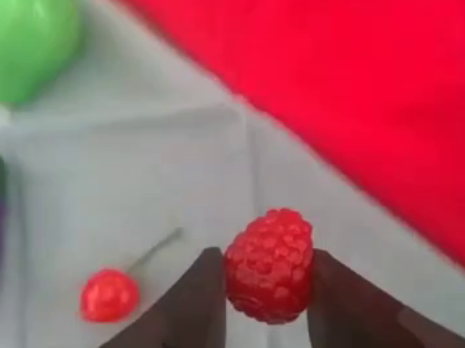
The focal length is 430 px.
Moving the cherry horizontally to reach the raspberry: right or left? right
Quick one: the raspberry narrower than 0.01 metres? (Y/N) N
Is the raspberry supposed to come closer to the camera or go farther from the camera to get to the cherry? farther
